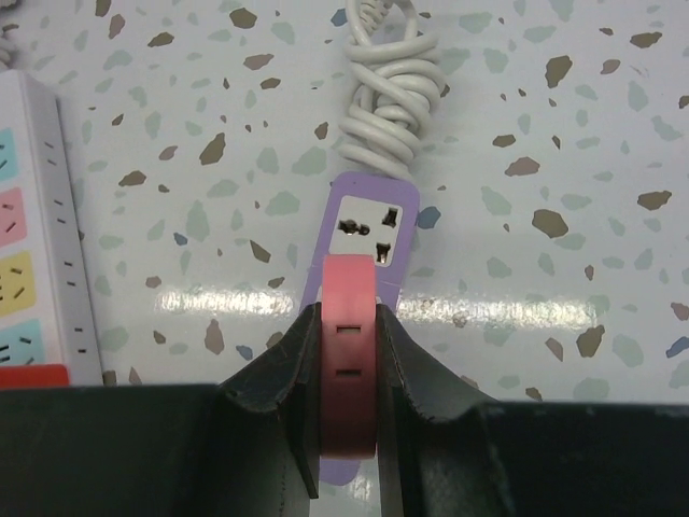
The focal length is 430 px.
<question>How far away from the viewer does the spot at (163, 333) sit?</question>
<answer>26.0 cm</answer>
<question>Tell me the distance from the camera to the spot at (222, 96).</question>
<answer>28.9 cm</answer>
<question>dist the spot at (247, 361) to the spot at (163, 333)?</question>
<answer>5.7 cm</answer>
<question>Compute the norm of the vector from the spot at (522, 306) to the spot at (197, 226).</question>
<answer>20.5 cm</answer>
<question>Report the depth value at the spot at (197, 226).</question>
<answer>27.2 cm</answer>
